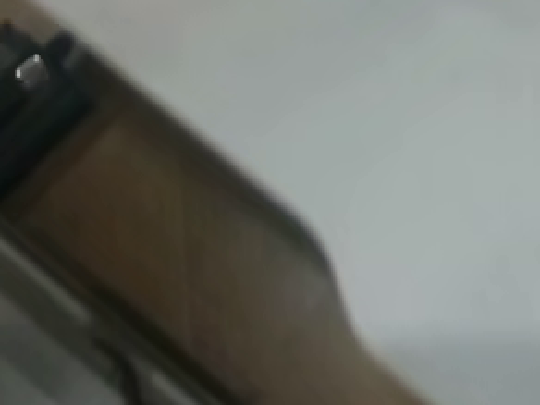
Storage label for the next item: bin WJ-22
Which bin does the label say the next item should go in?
It should go in bin WJ-22.

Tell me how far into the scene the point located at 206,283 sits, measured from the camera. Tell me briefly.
Approximately 138.2 centimeters.

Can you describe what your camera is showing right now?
It's a blurry, tilted view of a brown surface with a curved edge against a plain pale grey area, with something black at the upper left and grey parts at the lower left.

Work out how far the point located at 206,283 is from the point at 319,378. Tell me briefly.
About 17.9 centimeters, straight-line.

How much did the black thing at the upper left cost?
I can't tell its price from the picture.

